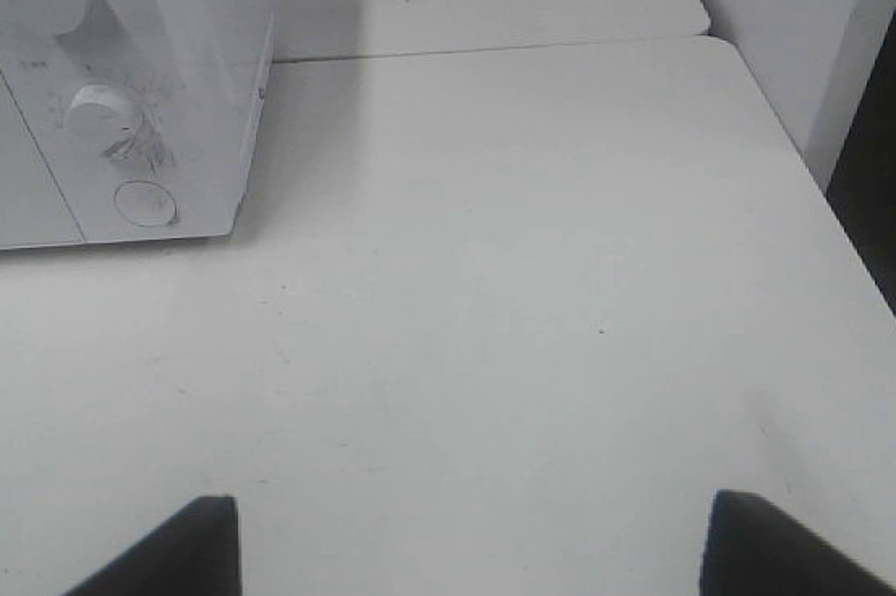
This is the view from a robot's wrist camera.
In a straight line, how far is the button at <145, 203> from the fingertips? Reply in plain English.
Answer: Measured from the fingertips, the button at <145, 203> is 0.443 m away.
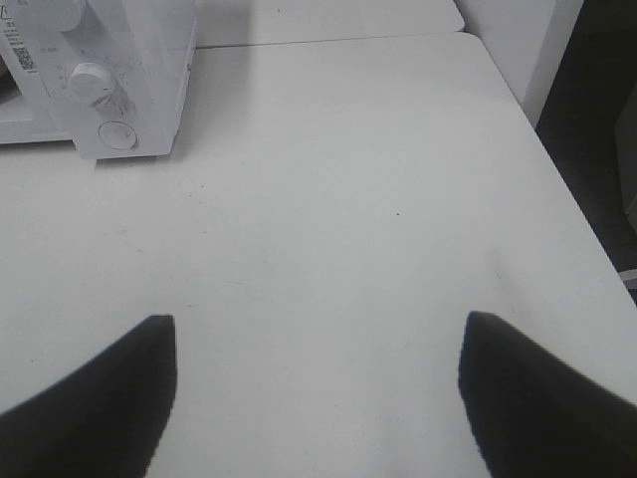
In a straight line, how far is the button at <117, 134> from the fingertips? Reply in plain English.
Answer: Measured from the fingertips, the button at <117, 134> is 0.443 m away.
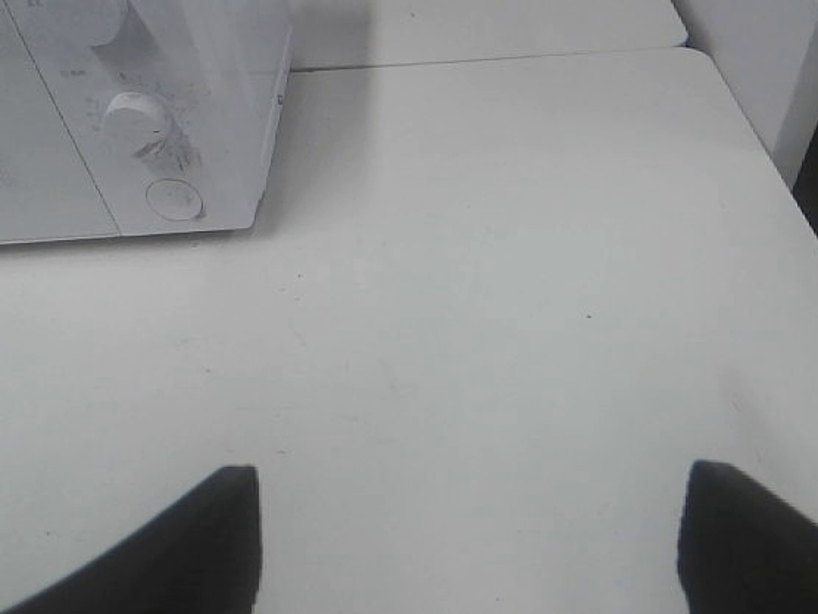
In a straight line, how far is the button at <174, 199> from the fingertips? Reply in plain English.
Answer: Measured from the fingertips, the button at <174, 199> is 0.443 m away.
